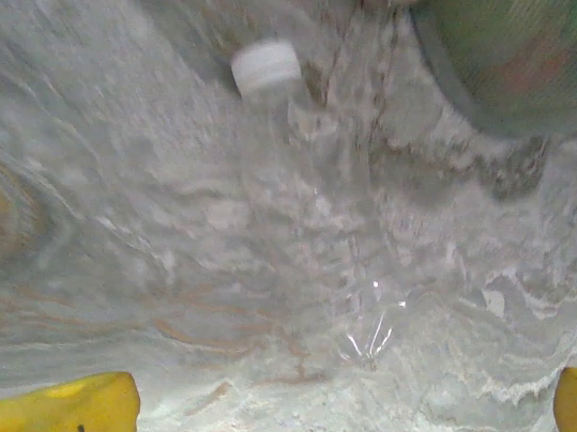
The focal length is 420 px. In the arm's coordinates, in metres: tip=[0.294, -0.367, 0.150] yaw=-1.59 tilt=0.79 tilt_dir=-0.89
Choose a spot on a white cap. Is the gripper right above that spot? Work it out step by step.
White cap: pixel (266, 66)
Spot straight below the gripper: (175, 318)
Offset right in the picture ≈ 0.031 m
Offset up in the picture ≈ 0.117 m
Picture right, in the arm's axes = (cos(yaw), sin(yaw)) = (cos(-1.59), sin(-1.59)) = (-0.019, -1.000)
Picture up, in the arm's axes = (-sin(yaw), cos(yaw)) = (1.000, -0.019)
Move = offset right * picture right + offset up * picture up = 0.031 * (-0.019, -1.000) + 0.117 * (1.000, -0.019) = (0.116, -0.033) m
New position = tip + move = (0.294, -0.367) + (0.116, -0.033) = (0.410, -0.400) m
Distance to move = sqrt(0.116^2 + (-0.033)^2) = 0.121 m
Lined up (within 0.02 m)? 0.121 >= 0.02, so no
